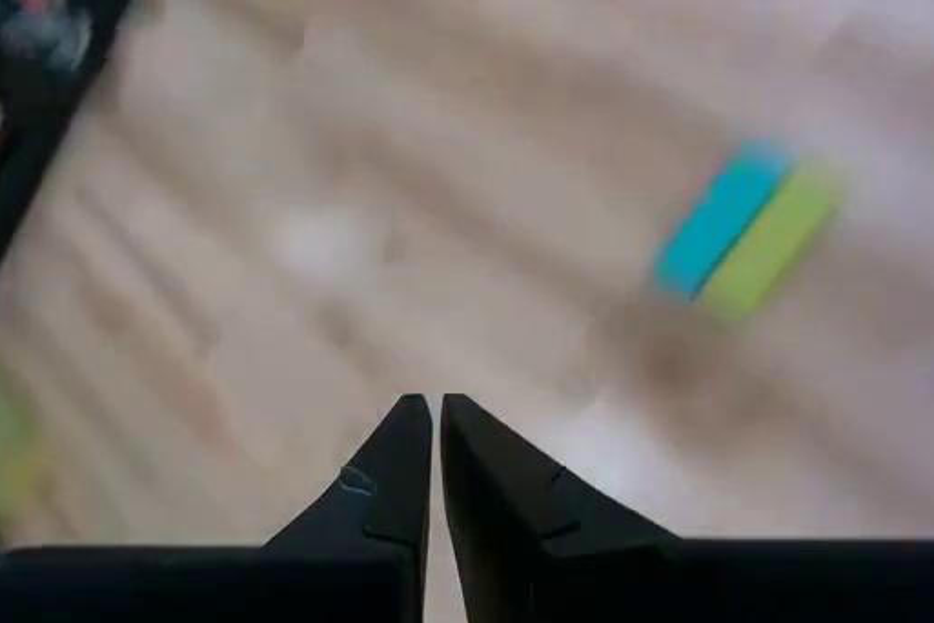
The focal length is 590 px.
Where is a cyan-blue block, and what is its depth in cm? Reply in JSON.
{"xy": [752, 173], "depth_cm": 30.7}
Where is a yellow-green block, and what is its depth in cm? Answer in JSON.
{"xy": [802, 206], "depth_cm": 29.6}
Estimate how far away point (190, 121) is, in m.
0.492
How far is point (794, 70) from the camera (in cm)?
30.7
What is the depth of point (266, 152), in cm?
45.1
